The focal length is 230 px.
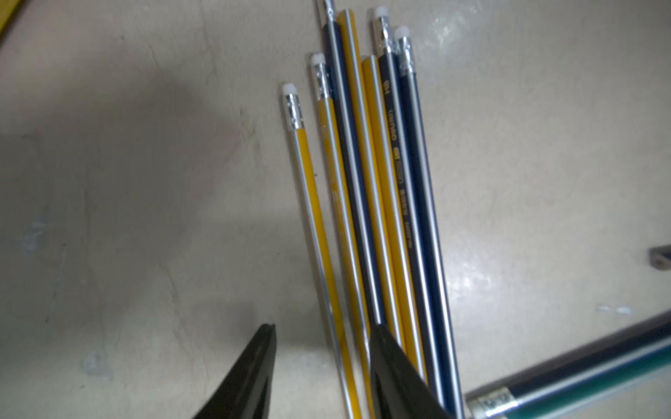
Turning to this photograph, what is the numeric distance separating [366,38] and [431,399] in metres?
0.12

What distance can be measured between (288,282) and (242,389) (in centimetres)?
4.5

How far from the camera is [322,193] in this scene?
0.10 meters

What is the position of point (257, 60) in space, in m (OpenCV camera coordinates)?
(-0.029, -0.057, 0.100)

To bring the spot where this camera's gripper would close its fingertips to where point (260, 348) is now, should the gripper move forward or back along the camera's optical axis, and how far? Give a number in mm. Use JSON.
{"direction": "back", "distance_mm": 19}

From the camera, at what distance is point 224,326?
10.8 centimetres

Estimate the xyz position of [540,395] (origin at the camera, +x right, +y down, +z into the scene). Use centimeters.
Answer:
(9.7, 8.1, 10.6)

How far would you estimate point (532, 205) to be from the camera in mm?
101

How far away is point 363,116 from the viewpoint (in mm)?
100

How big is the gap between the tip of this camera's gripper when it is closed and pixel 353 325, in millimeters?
18

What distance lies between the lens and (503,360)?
10.6cm

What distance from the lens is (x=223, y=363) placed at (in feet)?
0.36

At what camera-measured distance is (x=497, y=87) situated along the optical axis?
0.322ft

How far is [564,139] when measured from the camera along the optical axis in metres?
0.10

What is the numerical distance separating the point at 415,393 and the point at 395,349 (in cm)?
1.5

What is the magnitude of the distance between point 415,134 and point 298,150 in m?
0.05

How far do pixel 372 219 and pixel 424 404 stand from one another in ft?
0.20

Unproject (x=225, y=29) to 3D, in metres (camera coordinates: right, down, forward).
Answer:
(-0.043, -0.069, 0.100)

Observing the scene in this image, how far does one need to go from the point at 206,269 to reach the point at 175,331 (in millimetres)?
32

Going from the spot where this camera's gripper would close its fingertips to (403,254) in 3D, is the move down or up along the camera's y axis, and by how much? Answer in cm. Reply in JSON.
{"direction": "up", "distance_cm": 3.0}

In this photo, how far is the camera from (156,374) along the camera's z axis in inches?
4.40

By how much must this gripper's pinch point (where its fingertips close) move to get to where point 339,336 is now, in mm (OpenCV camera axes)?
(6, 6, 12)
